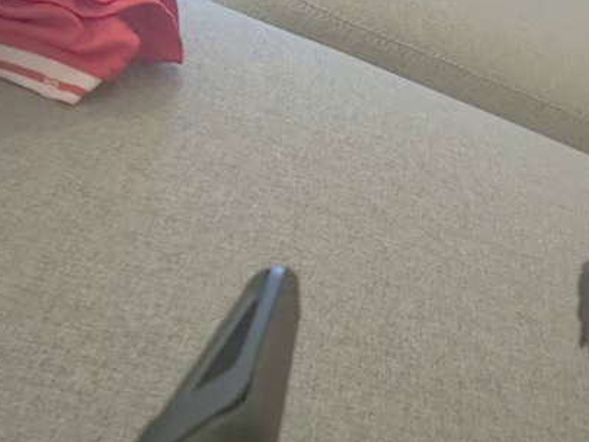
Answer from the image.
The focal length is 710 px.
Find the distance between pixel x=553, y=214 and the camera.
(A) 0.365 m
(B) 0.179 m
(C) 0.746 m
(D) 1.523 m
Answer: A
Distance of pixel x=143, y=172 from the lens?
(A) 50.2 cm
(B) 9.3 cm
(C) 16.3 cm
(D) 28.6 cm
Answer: D
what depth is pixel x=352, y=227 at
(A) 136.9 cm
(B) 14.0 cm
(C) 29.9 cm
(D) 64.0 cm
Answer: C
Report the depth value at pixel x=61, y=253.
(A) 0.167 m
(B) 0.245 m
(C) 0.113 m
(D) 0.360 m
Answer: B
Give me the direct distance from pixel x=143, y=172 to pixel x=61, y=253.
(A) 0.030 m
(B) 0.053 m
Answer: B
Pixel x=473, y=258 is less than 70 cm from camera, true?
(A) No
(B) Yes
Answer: B
